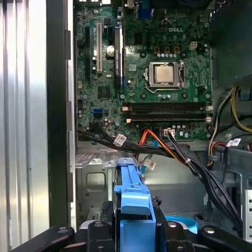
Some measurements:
Question: camera to the slatted metal tabletop at [4, 105] distance pls
Options: 17.6 centimeters | 8.2 centimeters | 37.9 centimeters | 81.6 centimeters
Answer: 37.9 centimeters

Question: From this vantage point, how far off is the surface at [223, 75]?
Options: 16.8 centimeters | 36.1 centimeters
Answer: 36.1 centimeters

Question: i need the depth for the surface at [130, 59]
Options: 37.7 centimeters | 23.0 centimeters
Answer: 37.7 centimeters

Question: So how much further back is the surface at [173, 99] than the surface at [149, 215], then?
Options: 53.5 centimeters | 25.7 centimeters | 12.4 centimeters
Answer: 25.7 centimeters

Question: From the camera's point of view, is the surface at [89, 81] more than 52 centimeters away?
Options: Yes | No
Answer: No

Question: How far does the surface at [17, 174] lie from the point of view of this shot?
Options: 18.5 centimeters | 37.8 centimeters
Answer: 37.8 centimeters

Question: Distance of the surface at [169, 212] from the lens?
Options: 39.5 centimeters | 111.8 centimeters | 66.4 centimeters | 23.5 centimeters
Answer: 39.5 centimeters

